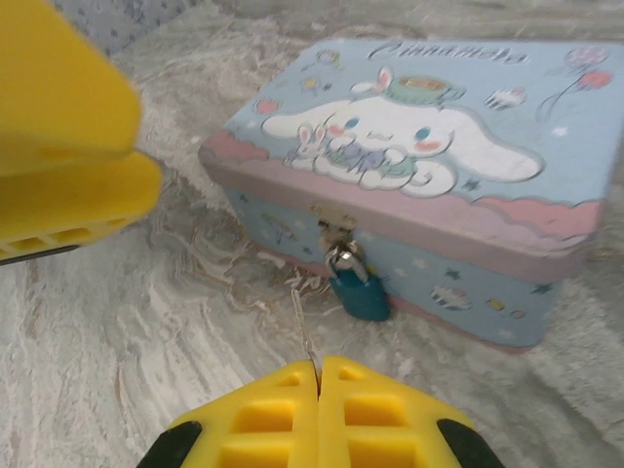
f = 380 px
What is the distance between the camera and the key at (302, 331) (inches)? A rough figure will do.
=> ~8 in
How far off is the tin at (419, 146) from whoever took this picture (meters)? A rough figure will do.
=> ~0.15 m
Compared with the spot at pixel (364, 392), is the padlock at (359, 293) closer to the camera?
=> No
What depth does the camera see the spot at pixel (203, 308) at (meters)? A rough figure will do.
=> ~0.22 m
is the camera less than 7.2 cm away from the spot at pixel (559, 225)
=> No
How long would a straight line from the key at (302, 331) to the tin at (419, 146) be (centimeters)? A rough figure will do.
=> ~11 cm
